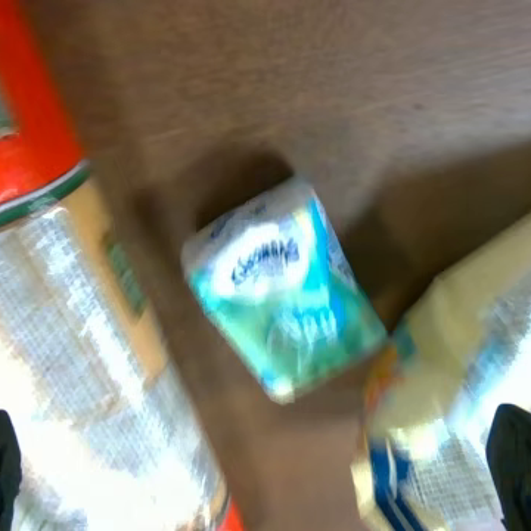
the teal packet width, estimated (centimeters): 5.3
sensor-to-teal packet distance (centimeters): 16.6
